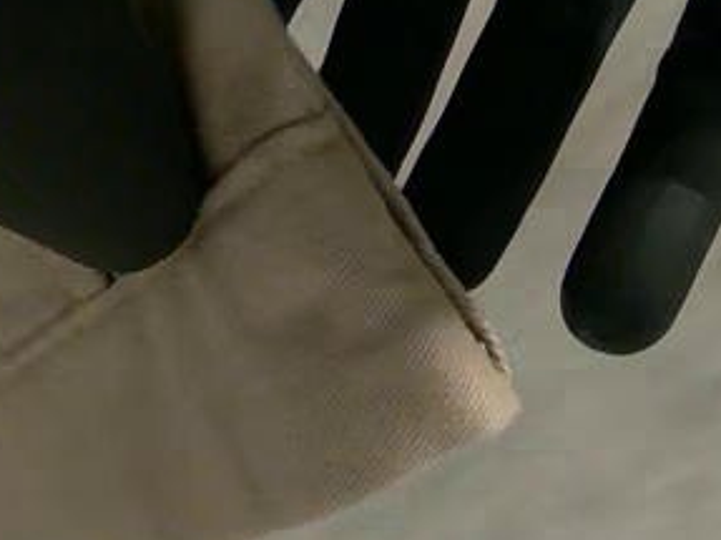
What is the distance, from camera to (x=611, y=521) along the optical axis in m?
0.63

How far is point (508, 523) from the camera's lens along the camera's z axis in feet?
2.10

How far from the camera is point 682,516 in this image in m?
0.62

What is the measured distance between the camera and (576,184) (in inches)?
26.42

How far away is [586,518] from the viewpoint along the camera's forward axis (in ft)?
2.06

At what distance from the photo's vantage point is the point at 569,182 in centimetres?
67.3

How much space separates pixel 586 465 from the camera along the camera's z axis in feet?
2.08
